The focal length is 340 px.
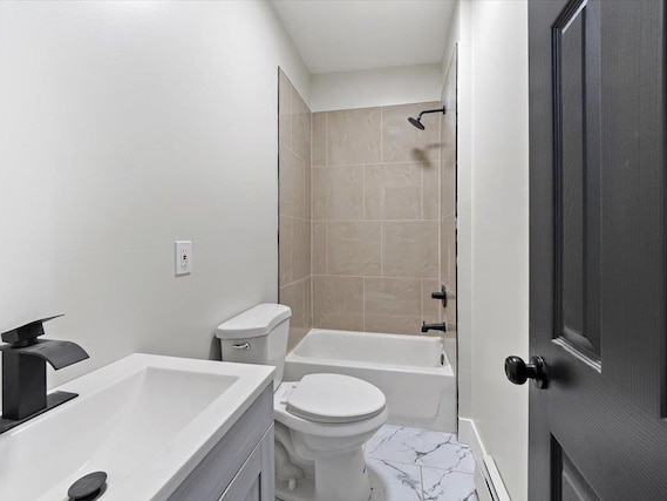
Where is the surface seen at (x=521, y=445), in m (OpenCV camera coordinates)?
(0.59, 0.62, 1.06)

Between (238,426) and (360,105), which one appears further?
(360,105)

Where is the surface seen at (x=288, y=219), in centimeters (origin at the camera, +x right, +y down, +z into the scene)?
(-29, -20, 224)

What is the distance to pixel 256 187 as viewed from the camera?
5.80 ft

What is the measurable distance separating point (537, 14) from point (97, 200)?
43.1 inches

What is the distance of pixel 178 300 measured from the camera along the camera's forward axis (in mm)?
1198

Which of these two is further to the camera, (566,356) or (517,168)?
(517,168)

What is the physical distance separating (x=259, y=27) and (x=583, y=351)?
203cm

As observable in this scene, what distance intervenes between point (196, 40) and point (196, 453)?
1.36 metres

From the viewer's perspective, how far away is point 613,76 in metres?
0.42

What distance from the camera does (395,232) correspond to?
2641 mm

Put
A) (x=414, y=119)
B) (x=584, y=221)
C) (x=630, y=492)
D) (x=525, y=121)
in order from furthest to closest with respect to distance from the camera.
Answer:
1. (x=414, y=119)
2. (x=525, y=121)
3. (x=584, y=221)
4. (x=630, y=492)

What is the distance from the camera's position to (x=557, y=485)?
566mm

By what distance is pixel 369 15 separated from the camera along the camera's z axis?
2.03m

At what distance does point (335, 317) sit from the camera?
9.03 ft

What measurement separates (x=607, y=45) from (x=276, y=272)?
1.77 meters

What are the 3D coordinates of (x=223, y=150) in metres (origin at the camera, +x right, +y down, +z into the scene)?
(-0.47, -0.43, 1.46)

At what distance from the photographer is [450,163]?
2123 mm

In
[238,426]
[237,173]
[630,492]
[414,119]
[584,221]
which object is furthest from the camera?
[414,119]

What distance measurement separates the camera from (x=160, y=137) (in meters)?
1.11

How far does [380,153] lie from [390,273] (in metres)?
0.95

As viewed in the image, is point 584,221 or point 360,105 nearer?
point 584,221

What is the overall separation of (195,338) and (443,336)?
68.8 inches
